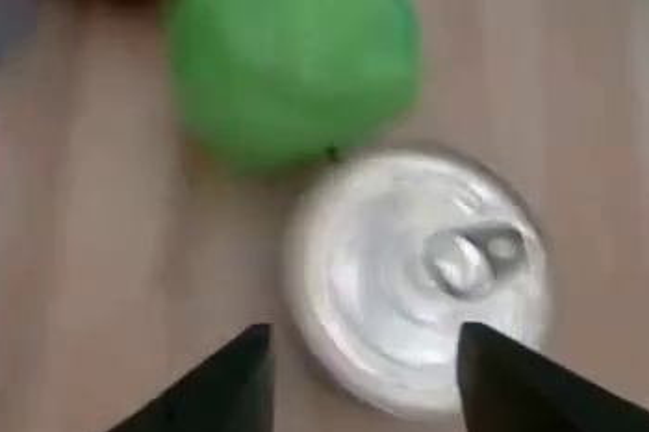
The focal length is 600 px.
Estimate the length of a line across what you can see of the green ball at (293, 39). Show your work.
Physical span ≈ 7.8 cm
Endpoints: (170, 74), (411, 7)
Span in pixels = √((411 − 170)² + (74 − 7)²) = 250 px
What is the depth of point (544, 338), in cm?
23.2
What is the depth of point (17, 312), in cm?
19.7
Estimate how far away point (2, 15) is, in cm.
20.8
